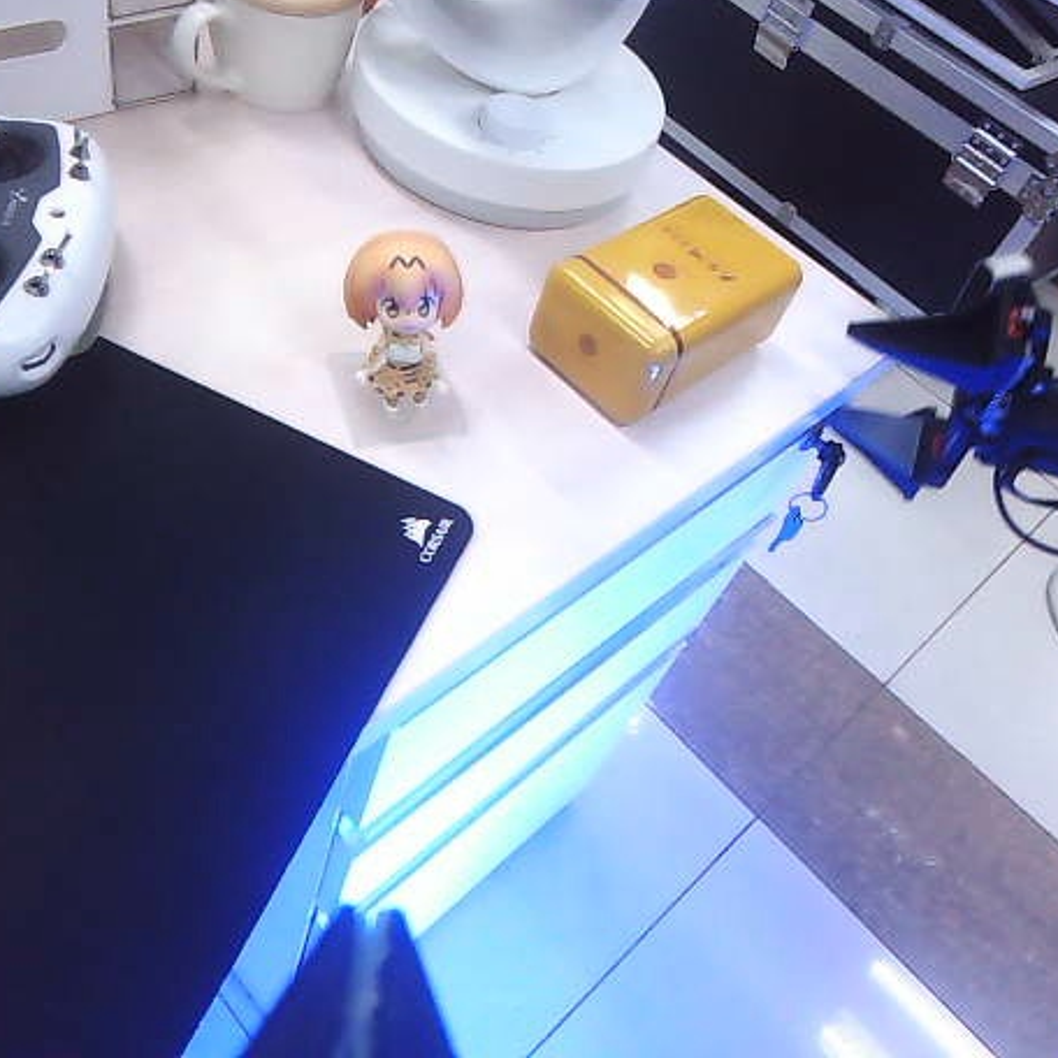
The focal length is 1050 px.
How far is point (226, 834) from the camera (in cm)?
39.1
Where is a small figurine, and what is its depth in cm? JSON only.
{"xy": [400, 316], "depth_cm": 48.7}
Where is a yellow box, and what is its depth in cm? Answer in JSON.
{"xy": [664, 307], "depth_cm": 54.8}
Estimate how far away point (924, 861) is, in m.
1.283
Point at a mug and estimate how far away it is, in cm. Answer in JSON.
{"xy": [270, 15], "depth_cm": 62.8}
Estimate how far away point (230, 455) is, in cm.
50.1
